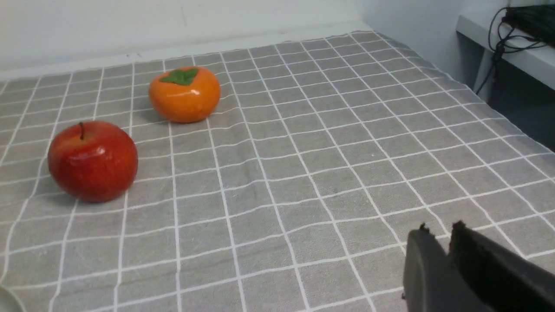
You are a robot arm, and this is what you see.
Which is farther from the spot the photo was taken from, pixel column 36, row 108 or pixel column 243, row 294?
pixel column 36, row 108
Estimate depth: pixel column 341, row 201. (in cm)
39.4 cm
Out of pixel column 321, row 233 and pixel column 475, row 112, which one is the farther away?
pixel column 475, row 112
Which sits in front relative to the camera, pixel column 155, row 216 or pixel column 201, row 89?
pixel column 155, row 216
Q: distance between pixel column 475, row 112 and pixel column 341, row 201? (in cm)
24.8 cm
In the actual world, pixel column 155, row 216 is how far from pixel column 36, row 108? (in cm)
31.4 cm
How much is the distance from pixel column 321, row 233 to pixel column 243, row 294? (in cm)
8.9 cm
